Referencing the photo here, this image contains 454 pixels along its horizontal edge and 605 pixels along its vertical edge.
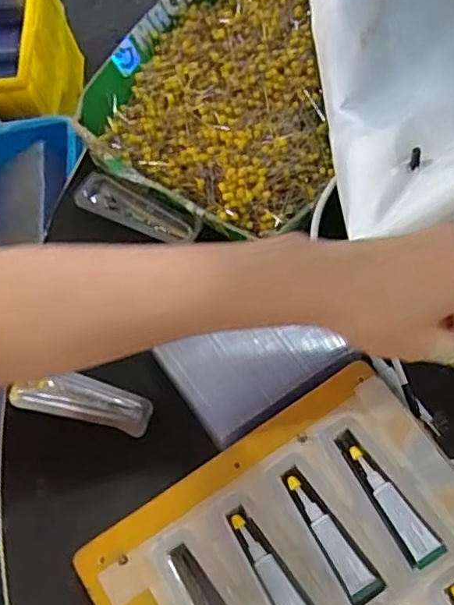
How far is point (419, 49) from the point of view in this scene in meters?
0.43

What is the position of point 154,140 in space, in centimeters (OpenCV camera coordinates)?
(-5.5, -12.5, 50.9)

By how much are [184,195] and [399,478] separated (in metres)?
0.27

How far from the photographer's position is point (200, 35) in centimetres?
53.9

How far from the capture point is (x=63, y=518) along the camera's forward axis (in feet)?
1.36

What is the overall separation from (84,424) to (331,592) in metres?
0.22

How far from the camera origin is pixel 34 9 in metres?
1.51

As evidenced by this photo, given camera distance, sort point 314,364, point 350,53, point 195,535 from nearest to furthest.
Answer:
point 195,535 < point 314,364 < point 350,53

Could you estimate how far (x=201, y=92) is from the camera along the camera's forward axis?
0.51 meters

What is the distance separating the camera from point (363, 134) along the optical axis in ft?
1.35

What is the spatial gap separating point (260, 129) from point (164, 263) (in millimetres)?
227

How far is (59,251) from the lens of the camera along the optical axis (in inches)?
12.42

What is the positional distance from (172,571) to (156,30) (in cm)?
43.9

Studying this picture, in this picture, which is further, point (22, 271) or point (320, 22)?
point (320, 22)

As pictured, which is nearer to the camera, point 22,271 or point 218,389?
point 22,271

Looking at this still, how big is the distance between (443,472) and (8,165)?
666mm

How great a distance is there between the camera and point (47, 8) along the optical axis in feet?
5.01

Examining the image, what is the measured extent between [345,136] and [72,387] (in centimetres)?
26.0

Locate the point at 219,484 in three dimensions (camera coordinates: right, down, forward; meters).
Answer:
(-0.005, 0.117, 0.369)

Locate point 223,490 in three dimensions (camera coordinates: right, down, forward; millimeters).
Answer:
(-3, 118, 363)

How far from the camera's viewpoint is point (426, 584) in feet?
1.04

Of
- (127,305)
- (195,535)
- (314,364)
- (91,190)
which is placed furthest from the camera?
(91,190)

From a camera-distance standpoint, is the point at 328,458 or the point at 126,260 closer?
the point at 126,260
